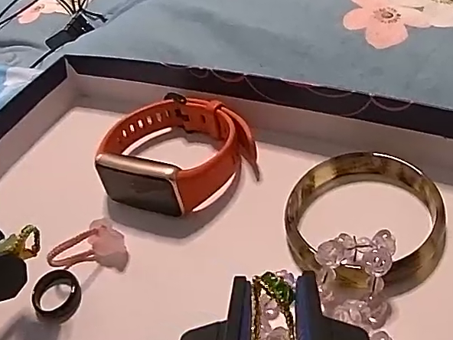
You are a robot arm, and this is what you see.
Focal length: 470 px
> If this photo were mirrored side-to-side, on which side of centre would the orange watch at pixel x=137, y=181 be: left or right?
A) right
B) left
A)
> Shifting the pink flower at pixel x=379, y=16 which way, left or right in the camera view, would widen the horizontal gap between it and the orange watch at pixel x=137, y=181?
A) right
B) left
A)
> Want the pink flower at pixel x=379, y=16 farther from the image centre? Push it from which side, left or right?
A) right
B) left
B)
